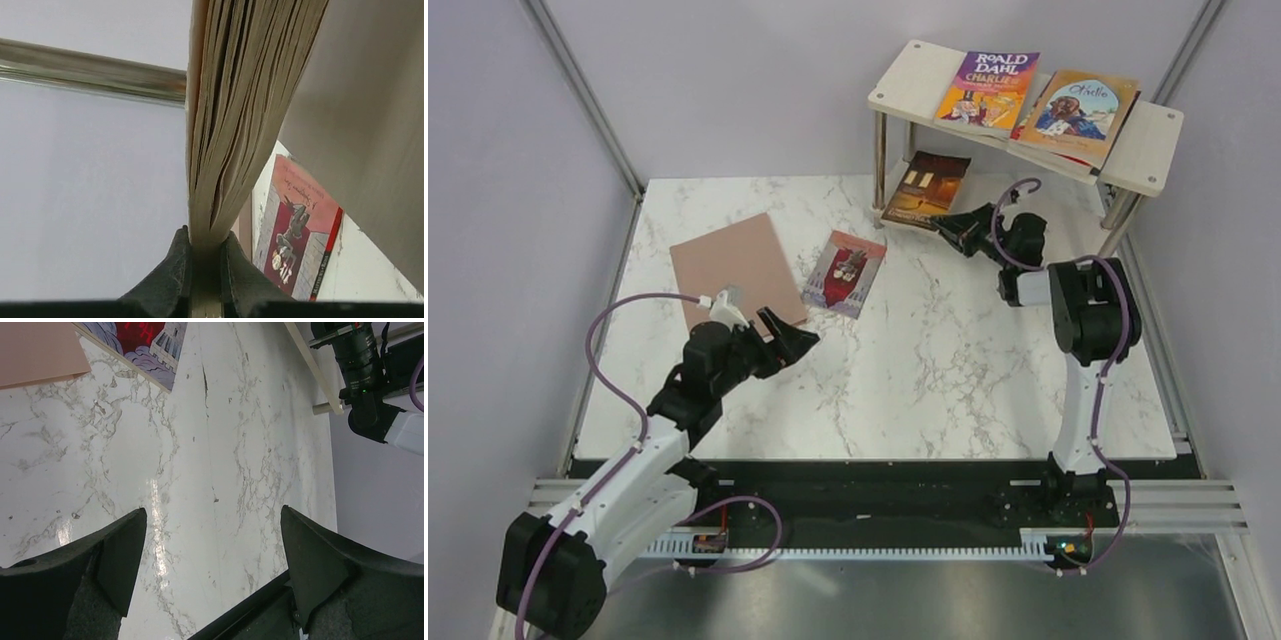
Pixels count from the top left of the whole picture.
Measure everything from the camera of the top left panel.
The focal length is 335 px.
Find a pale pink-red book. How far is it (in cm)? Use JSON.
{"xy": [297, 227], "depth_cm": 32.7}
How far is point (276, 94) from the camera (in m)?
0.097
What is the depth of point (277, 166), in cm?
37.6
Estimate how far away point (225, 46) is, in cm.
8.9
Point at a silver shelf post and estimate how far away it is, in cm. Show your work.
Position in the image: (63, 66)
Edges: (60, 85), (66, 49)
Size in pixels = sqrt((66 - 60)^2 + (85 - 49)^2) = 36 px
Actual size ≈ 2.4 cm
Depth = focal length * actual size / size in pixels = 335 * 2.4 / 36 = 22.3 cm
